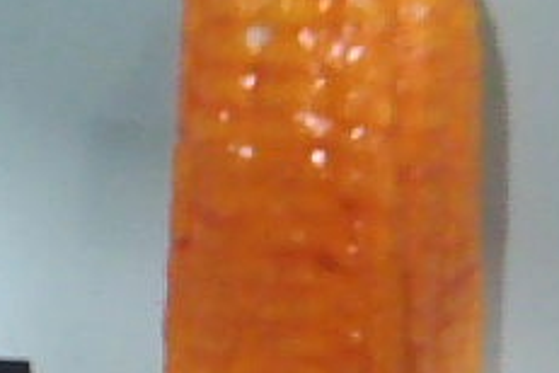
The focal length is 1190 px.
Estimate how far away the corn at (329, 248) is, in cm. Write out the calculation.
True span ≈ 3.8 cm
Opposite edges: (173, 248), (480, 248)
Span in pixels = 480 − 173 = 307 px
Depth = focal length × true span ÷ span in pixels = 1190 × 3.8 ÷ 307 = 14.7 cm
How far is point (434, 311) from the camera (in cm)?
14.1
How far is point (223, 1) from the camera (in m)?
0.14
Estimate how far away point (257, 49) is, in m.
0.14
